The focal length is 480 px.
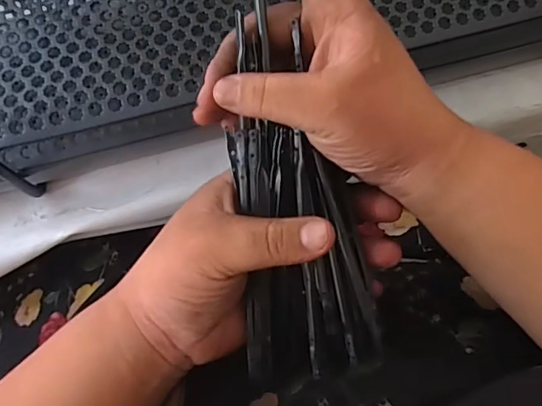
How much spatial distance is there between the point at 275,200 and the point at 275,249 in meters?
0.04

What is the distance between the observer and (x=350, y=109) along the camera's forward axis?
20.0 centimetres

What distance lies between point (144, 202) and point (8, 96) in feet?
0.37

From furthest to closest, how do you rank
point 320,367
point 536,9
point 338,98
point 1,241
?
point 1,241 > point 536,9 > point 320,367 > point 338,98

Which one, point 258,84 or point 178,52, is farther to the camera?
point 178,52

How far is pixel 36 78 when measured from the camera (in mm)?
292

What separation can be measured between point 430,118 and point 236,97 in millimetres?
88

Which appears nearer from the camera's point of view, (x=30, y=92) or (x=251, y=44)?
(x=251, y=44)

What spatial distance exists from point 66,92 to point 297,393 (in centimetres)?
22.0

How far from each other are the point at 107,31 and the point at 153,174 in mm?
109

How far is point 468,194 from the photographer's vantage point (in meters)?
0.22

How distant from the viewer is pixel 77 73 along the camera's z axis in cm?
29.2

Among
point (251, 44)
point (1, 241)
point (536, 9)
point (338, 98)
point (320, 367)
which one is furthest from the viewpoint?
point (1, 241)

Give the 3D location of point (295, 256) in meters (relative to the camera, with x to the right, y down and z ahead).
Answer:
(0.011, 0.023, 0.216)

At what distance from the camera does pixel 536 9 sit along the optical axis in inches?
11.79

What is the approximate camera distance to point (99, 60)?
295 millimetres

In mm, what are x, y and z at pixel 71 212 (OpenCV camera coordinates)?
(-144, 5, 353)

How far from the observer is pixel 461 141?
0.717 feet

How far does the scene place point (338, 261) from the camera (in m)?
0.26

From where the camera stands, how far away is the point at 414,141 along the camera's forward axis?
211 millimetres

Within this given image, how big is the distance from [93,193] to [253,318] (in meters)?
0.17

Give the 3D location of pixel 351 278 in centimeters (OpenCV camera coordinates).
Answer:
(4.2, 3.8, 25.8)
